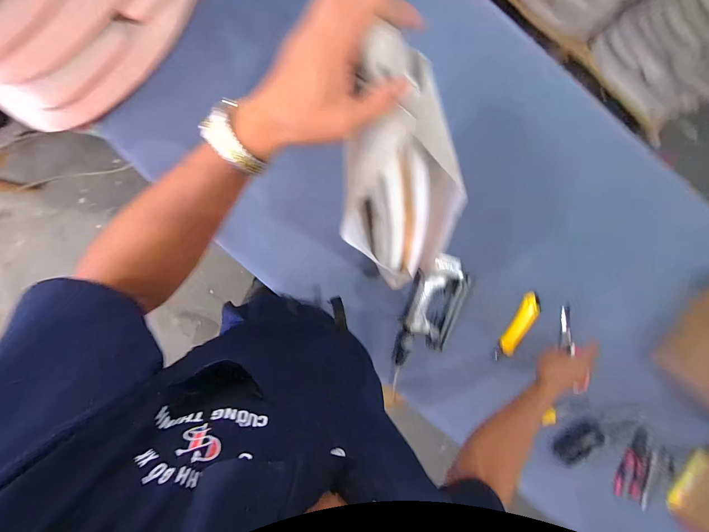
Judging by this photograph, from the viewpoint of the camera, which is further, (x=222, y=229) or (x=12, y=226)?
(x=12, y=226)

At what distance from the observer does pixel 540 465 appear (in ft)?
2.238

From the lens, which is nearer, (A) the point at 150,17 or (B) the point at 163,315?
(A) the point at 150,17

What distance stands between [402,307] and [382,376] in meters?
0.164

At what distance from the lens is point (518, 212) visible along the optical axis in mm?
827

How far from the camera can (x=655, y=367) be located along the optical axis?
0.707 m

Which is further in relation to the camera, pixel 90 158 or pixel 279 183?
pixel 90 158

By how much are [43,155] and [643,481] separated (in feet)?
7.612

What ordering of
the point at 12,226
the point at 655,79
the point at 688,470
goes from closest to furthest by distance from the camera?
1. the point at 688,470
2. the point at 655,79
3. the point at 12,226

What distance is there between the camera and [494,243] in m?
0.909

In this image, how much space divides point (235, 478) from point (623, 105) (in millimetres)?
1992

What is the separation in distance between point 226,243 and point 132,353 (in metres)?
0.426

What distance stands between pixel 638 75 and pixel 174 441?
74.87 inches

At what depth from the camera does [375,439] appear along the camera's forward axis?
38.8 cm

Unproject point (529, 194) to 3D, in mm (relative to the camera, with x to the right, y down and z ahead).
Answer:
(455, -186, 819)

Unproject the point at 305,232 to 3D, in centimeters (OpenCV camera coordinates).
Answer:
(-10.5, -7.2, 66.6)

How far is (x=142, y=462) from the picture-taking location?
0.625 ft

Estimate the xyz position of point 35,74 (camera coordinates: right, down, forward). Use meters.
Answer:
(-0.471, -0.284, 0.465)

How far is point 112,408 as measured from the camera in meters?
0.213

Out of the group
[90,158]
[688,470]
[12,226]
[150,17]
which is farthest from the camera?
[90,158]

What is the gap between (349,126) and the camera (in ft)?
0.820

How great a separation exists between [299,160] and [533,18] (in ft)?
4.788

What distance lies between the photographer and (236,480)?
191mm
